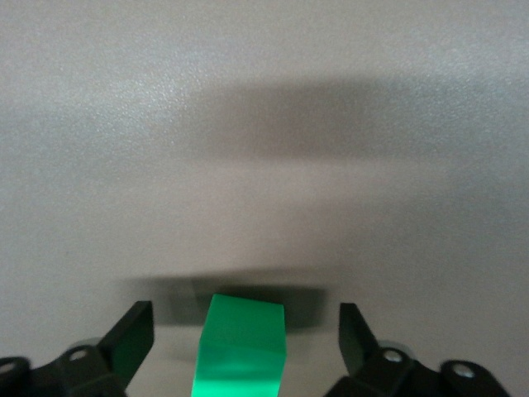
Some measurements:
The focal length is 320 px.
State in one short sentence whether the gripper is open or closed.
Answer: The gripper is open.
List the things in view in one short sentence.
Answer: A green block and two black gripper fingers are in view over a plain grey surface.
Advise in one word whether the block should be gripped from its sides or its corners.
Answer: Sides
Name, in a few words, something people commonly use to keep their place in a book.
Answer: A bookmark
